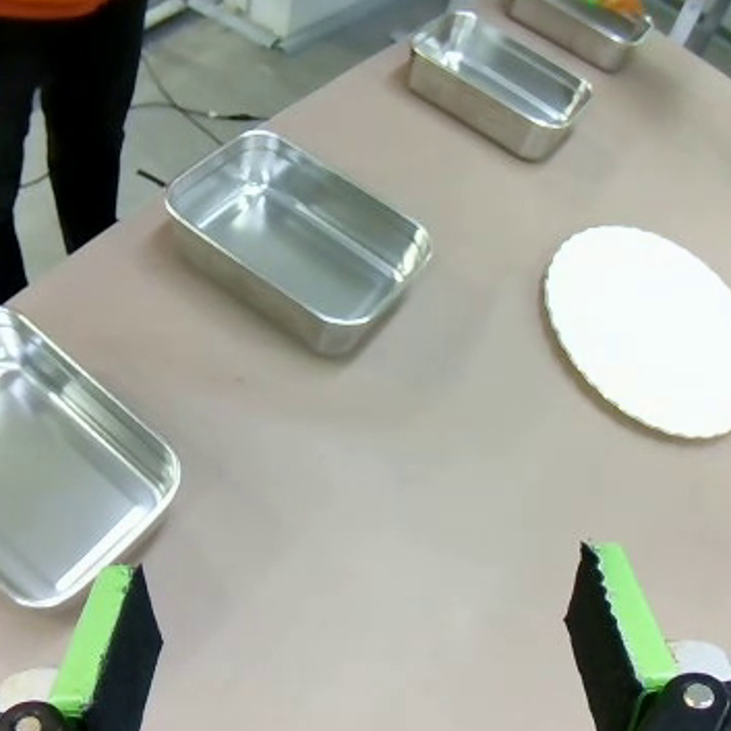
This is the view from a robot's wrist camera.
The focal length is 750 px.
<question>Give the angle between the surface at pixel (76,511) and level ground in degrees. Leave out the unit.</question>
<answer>1</answer>
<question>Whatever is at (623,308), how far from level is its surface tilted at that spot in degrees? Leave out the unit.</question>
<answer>1</answer>
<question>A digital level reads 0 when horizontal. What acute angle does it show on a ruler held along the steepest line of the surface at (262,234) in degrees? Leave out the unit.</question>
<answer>3</answer>
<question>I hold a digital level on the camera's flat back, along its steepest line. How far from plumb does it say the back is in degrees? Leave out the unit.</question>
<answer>54</answer>
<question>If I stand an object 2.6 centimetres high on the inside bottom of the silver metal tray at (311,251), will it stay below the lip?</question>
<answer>Yes.</answer>
